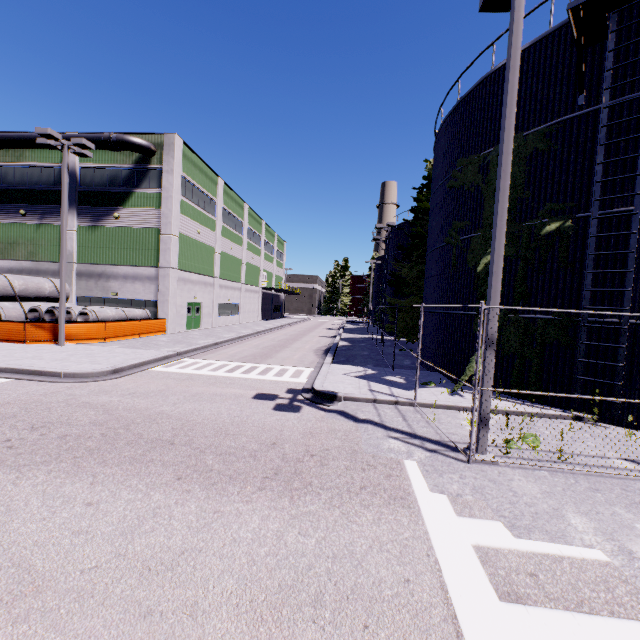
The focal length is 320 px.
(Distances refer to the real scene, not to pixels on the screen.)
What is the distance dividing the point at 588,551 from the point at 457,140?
48.9ft

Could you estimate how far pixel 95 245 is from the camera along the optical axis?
25.1 m

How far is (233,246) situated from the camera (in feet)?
122

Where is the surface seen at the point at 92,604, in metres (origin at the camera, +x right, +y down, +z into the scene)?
(-2.21, 2.77, 3.11)

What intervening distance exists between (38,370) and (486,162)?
17854 mm

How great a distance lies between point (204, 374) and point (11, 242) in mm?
25507

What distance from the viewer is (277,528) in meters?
4.31

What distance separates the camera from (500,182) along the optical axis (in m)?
6.23

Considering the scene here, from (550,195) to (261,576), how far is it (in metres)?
12.5

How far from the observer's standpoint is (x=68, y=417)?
767cm

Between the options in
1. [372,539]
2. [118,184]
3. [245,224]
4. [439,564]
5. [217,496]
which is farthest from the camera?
[245,224]

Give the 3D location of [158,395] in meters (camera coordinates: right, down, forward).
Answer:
(-4.93, 2.30, 9.77)

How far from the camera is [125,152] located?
2458cm

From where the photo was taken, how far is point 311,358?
18125mm

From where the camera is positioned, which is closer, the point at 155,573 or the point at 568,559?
the point at 155,573

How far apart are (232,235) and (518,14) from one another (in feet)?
111

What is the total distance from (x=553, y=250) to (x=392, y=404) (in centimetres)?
707

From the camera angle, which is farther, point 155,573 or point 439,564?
point 439,564

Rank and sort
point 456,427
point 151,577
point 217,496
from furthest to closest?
1. point 456,427
2. point 217,496
3. point 151,577

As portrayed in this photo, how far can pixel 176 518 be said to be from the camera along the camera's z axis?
4.39 m

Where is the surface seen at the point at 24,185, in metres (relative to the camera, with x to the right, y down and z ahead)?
(-23.53, -10.71, 25.48)

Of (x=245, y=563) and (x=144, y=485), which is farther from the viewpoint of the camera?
(x=144, y=485)

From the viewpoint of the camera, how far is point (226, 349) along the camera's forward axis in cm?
1959
